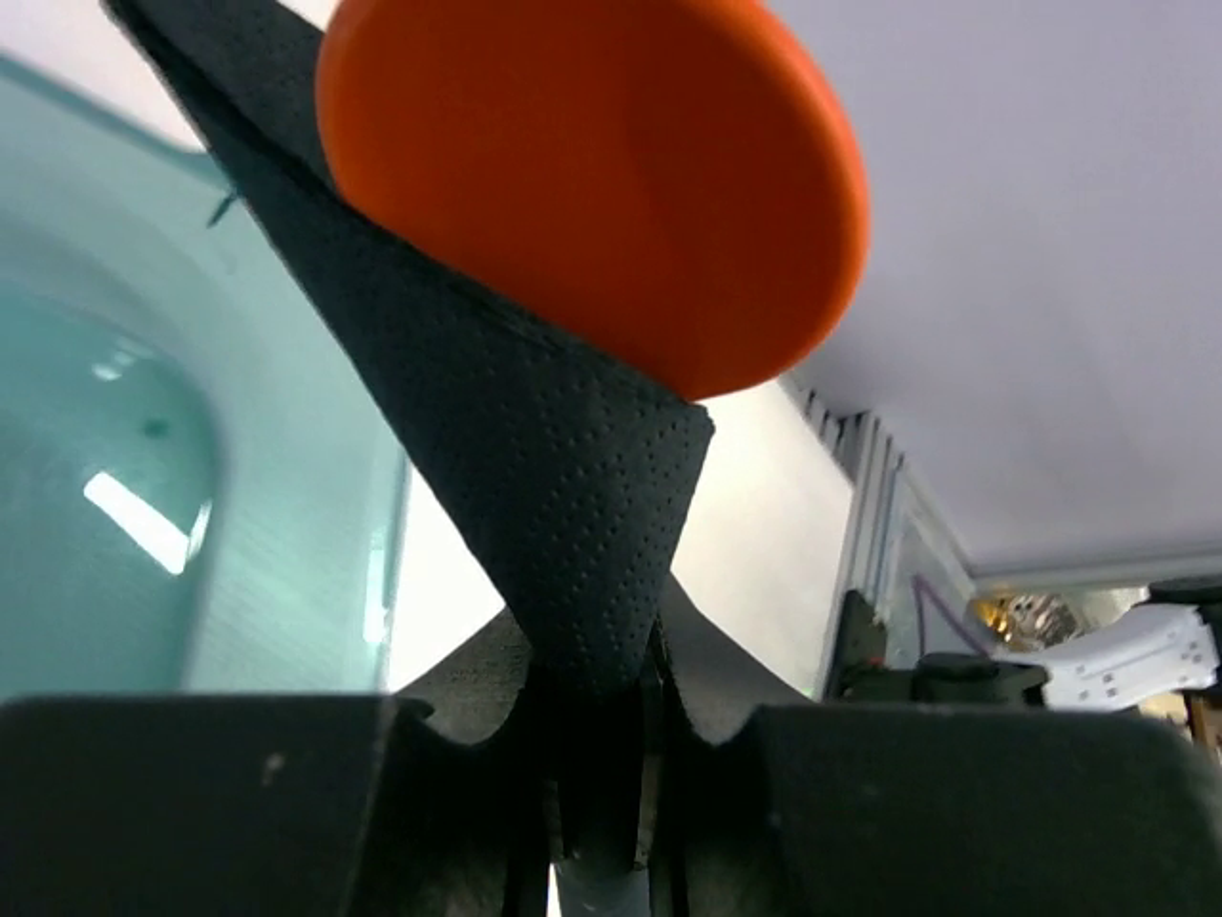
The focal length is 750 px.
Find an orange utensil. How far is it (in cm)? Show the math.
Position in the image: (638, 167)
Edge pixels: (348, 199), (865, 199)
Apparent size = 865 − 348 = 517 px
Real size ≈ 4.4 cm
Depth = focal length × real size / apparent size = 750 × 4.4 / 517 = 6.4 cm
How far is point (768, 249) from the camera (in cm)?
6.4
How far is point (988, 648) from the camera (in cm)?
88.8
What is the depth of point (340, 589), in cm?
32.3
